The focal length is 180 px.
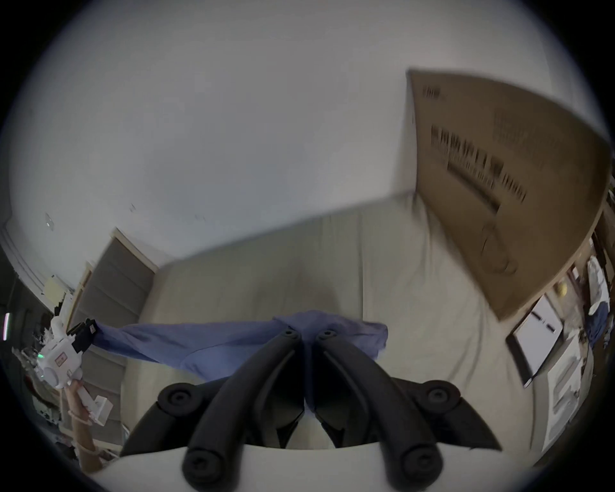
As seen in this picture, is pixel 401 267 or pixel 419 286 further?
pixel 401 267

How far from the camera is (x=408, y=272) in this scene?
1.428 ft

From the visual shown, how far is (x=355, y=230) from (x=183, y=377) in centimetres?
75.5

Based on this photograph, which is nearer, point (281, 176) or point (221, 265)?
point (281, 176)

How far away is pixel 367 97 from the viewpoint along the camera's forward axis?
416 mm

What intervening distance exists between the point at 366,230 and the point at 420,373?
0.445m

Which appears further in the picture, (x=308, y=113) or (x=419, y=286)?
(x=308, y=113)

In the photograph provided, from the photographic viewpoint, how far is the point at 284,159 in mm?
561

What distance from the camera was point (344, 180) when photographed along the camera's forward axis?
2.069 ft

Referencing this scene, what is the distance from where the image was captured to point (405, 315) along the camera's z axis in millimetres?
366

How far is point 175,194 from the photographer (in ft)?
1.958

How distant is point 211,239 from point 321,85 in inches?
30.26

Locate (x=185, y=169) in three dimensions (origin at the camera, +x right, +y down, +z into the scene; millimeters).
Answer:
(-444, -280, 532)

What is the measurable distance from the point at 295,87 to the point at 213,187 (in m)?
0.450

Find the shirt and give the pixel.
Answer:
(200, 340)

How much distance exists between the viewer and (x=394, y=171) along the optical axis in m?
0.605

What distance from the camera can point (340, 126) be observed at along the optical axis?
48.8cm

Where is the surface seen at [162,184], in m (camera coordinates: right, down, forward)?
(-0.579, -0.248, 0.552)
